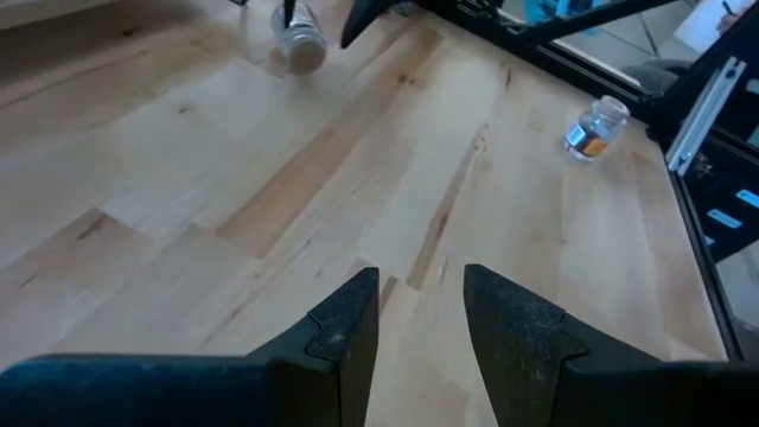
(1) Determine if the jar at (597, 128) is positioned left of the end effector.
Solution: No
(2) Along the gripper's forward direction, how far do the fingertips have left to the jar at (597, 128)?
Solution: 29.7 centimetres
